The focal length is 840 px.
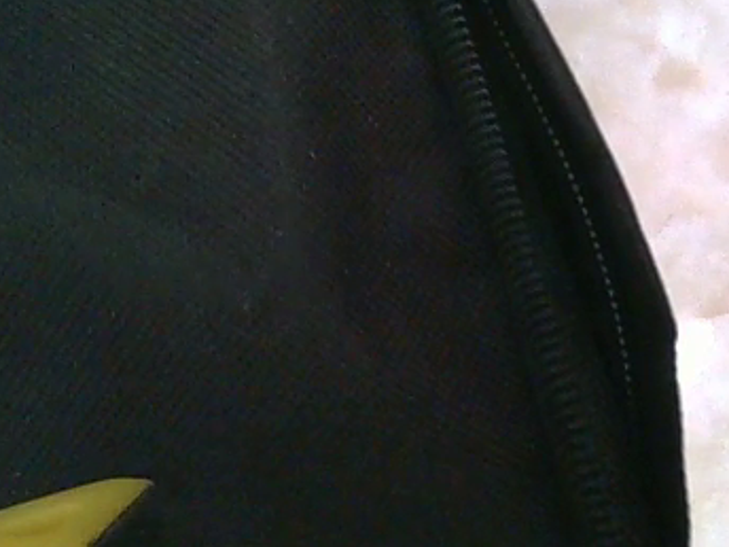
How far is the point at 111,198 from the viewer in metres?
0.190

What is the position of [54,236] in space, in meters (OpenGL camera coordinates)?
(-0.066, 0.008, -0.187)

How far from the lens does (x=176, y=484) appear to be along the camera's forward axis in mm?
189

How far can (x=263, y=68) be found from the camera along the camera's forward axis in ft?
0.639

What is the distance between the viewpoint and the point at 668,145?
0.223m

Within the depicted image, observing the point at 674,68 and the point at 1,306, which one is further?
the point at 674,68

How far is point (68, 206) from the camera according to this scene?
0.618 ft

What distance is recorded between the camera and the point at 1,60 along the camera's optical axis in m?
0.189

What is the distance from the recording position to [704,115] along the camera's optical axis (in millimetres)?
224

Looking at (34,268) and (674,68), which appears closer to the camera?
(34,268)

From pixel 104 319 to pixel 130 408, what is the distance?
0.77 inches

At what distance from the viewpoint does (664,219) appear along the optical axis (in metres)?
0.223

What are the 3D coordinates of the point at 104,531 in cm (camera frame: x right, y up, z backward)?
(-2.5, -2.5, -8.6)

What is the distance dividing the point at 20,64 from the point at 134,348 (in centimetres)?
6.8

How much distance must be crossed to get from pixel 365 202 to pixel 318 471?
0.063 metres

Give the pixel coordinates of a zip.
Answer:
(507, 259)

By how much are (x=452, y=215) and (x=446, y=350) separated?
3.3 centimetres

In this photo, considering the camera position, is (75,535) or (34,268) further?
(34,268)
